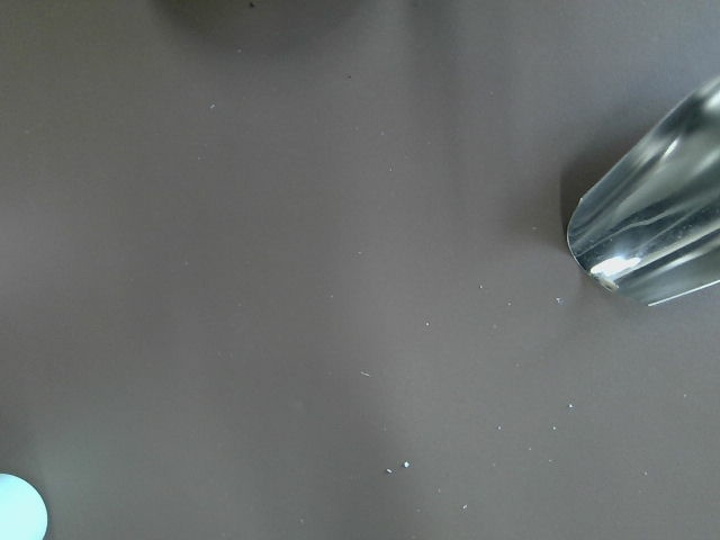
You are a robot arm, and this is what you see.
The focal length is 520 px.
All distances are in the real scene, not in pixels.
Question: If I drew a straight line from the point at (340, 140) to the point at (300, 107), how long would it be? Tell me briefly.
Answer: About 1.1 inches, straight-line.

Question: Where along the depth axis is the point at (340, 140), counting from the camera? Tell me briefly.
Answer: Close to 11.4 inches.

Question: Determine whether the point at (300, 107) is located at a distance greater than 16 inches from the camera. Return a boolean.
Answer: false

